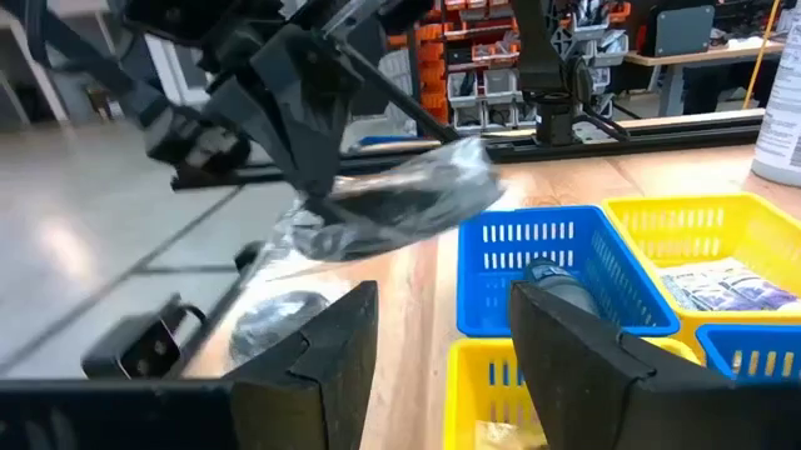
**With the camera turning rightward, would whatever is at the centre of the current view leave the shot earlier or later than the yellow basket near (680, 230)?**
Earlier.

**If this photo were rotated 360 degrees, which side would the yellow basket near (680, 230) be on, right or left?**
Right.

